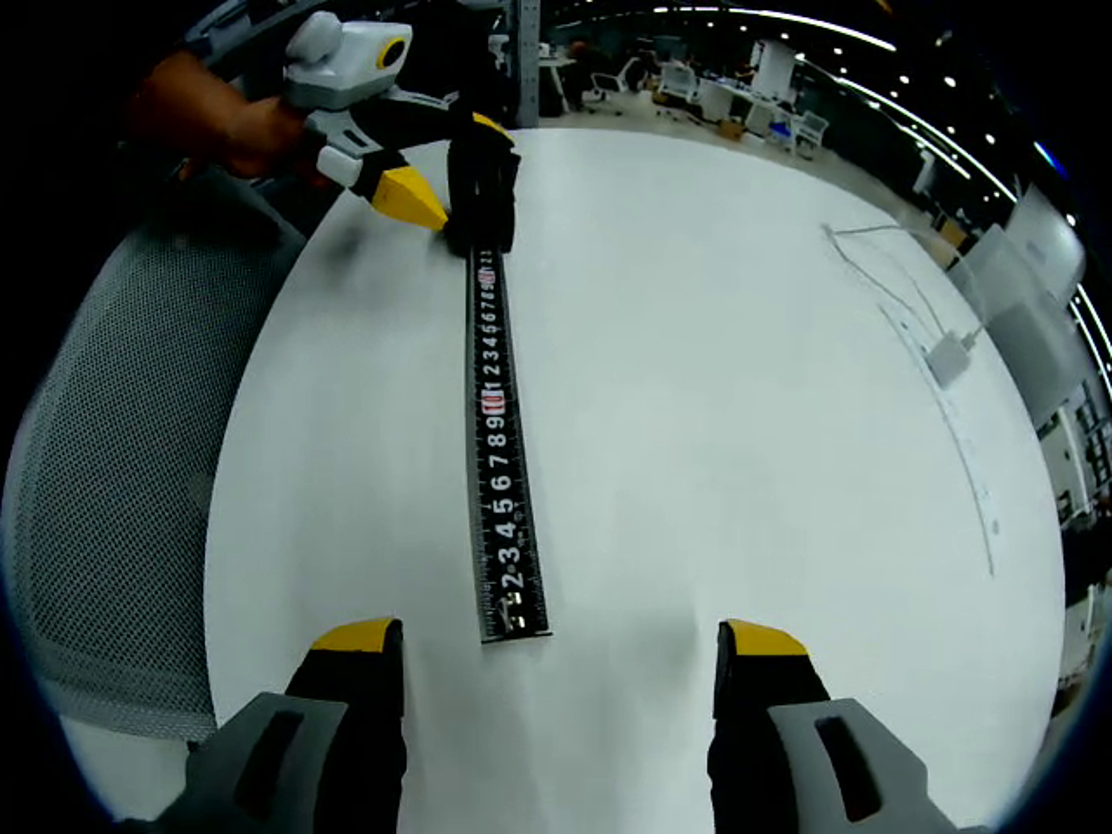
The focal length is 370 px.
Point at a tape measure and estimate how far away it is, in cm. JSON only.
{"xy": [504, 534], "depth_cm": 13.4}
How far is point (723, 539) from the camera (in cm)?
14.7
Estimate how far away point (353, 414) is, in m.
0.169
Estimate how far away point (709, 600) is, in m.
0.135
